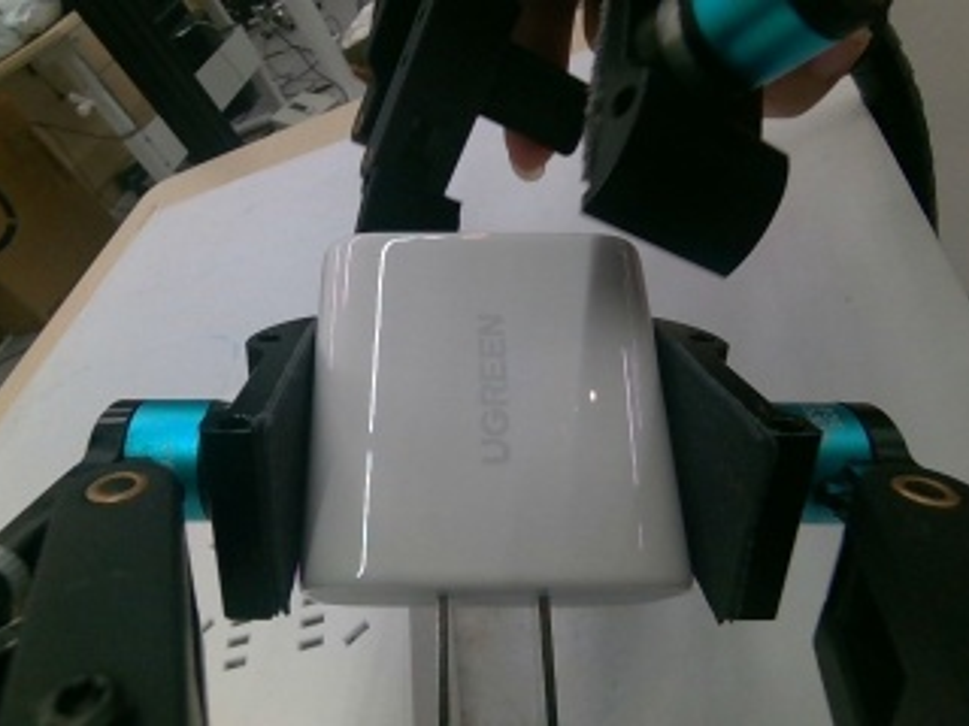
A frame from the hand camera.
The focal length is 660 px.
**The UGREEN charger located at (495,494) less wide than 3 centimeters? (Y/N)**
N

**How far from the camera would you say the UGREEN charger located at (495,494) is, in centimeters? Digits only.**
8.5

